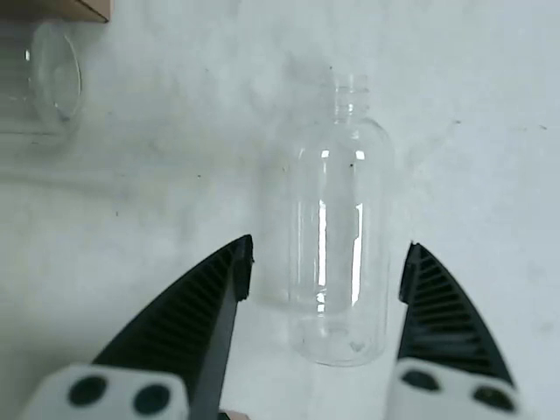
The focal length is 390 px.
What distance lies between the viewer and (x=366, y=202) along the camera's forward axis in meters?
0.185

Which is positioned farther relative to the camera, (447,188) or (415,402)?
(447,188)

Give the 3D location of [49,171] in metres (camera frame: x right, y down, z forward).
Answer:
(-0.105, -0.017, 0.173)

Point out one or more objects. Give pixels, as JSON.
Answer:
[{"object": "clear uncapped bottle", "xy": [340, 237]}]

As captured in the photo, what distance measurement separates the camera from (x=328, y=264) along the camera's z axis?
0.623 ft

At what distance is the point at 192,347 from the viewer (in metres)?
0.090

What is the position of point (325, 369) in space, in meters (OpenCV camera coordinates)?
(0.019, 0.082, 0.202)

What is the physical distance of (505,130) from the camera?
0.184m

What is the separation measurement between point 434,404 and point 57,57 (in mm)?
179

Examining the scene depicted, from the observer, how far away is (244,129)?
17.5cm

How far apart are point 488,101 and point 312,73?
0.268 ft

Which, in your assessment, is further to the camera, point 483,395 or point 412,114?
point 412,114

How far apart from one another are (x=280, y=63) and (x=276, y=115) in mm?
22

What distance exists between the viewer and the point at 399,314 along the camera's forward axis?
0.653 feet

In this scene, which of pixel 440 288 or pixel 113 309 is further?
pixel 113 309

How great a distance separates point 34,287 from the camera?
0.183 m

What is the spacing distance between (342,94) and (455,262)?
0.099m

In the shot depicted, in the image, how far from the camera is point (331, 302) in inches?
7.65
